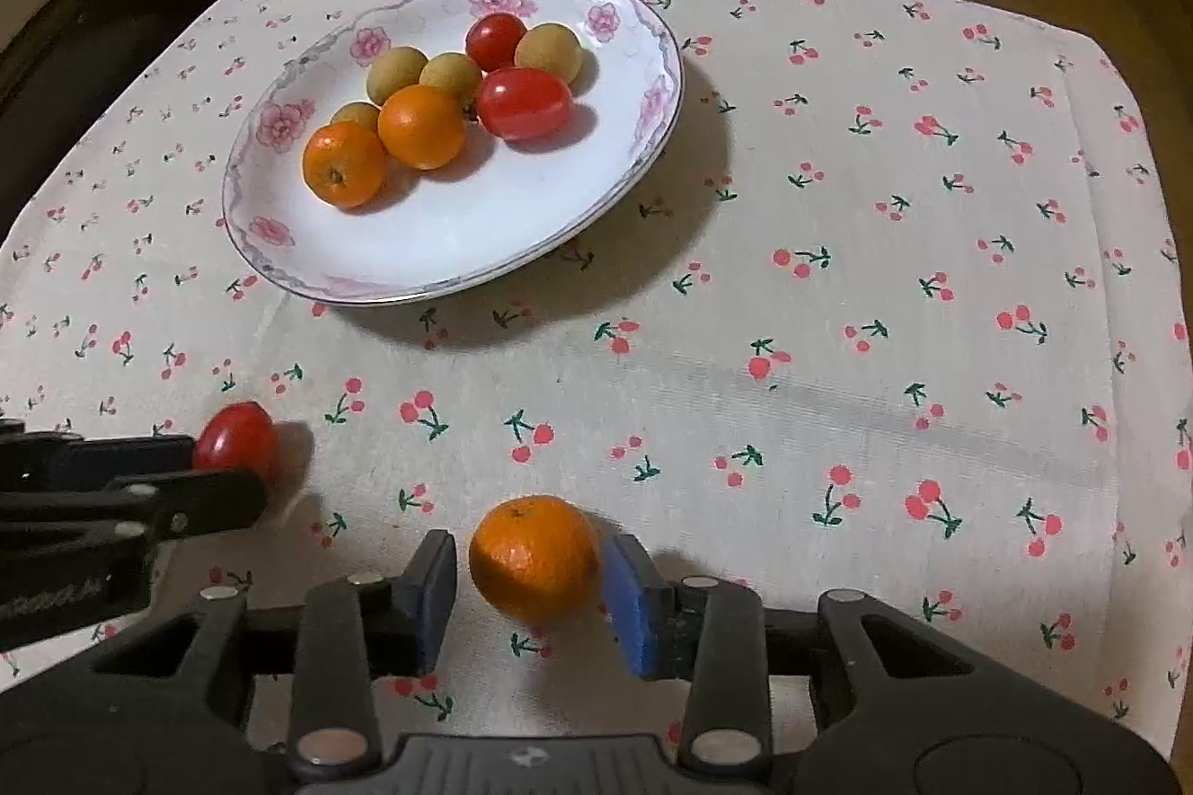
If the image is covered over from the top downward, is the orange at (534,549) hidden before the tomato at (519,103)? no
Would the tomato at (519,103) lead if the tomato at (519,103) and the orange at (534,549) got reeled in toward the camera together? no
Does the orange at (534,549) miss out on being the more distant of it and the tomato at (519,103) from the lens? yes
